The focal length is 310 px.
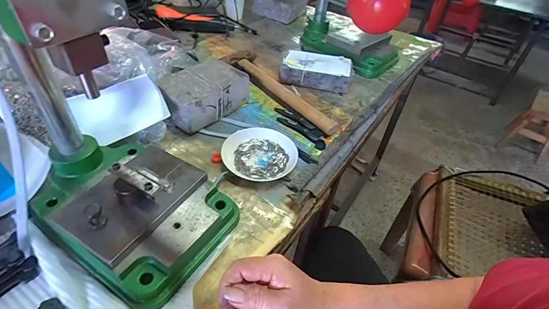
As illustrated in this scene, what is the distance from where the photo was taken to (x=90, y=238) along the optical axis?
323 millimetres

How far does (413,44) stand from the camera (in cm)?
81.7

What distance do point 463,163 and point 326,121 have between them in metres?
0.998

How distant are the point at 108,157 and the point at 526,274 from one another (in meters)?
0.506

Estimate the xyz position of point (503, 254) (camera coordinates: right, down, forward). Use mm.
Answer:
(441, 192, 593)

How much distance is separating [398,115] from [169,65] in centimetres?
76.1

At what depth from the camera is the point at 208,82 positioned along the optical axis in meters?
0.536

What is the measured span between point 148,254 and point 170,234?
0.032 metres

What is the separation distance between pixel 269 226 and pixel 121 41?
0.385 metres

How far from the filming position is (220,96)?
1.758 ft

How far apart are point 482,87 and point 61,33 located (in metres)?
1.787

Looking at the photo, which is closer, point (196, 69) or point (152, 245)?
point (152, 245)

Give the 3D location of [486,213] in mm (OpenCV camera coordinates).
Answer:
(440, 121, 638)

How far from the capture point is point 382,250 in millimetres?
990

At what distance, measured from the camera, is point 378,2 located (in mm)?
180

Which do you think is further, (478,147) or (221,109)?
(478,147)

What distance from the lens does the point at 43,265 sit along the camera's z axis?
0.331 metres

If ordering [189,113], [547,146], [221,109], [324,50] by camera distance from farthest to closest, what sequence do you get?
[547,146] → [324,50] → [221,109] → [189,113]

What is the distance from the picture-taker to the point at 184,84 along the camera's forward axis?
0.527 meters

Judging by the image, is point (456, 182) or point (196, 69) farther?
point (456, 182)

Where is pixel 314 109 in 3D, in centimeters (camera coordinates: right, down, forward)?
(7.6, -8.4, 57.9)

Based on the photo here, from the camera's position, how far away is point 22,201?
34.6cm

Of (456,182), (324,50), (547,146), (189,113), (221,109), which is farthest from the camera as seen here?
(547,146)
